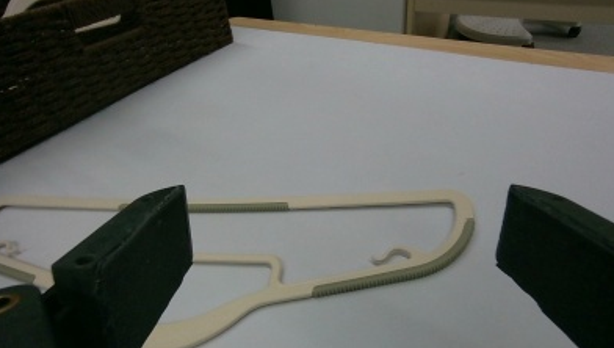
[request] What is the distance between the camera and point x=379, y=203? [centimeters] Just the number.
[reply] 25.5
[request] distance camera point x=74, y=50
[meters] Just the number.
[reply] 0.391
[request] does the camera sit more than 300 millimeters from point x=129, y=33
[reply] Yes.
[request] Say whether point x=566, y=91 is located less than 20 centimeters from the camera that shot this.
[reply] No.
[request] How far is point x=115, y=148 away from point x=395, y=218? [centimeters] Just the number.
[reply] 30.3
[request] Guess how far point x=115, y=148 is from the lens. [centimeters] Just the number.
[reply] 36.8
